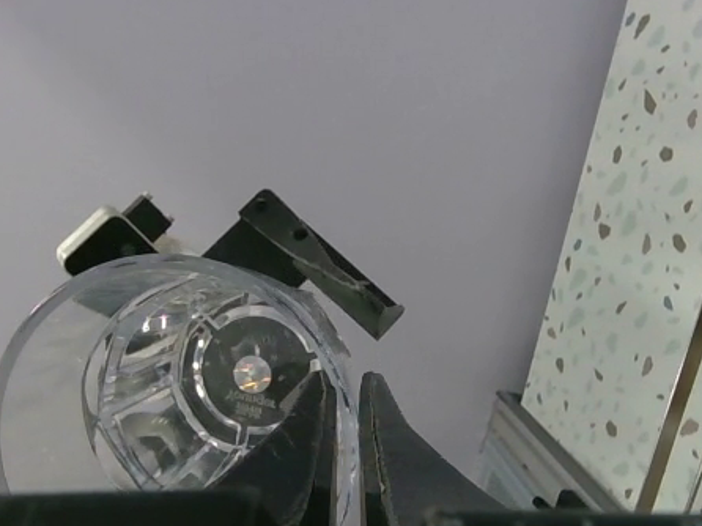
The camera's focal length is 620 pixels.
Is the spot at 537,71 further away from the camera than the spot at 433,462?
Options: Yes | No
Yes
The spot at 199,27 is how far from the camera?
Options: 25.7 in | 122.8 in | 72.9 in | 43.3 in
25.7 in
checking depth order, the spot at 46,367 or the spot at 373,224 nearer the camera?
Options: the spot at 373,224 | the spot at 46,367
the spot at 46,367
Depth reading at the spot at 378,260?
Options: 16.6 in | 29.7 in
29.7 in
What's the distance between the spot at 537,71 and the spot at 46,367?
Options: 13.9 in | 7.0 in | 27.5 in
27.5 in
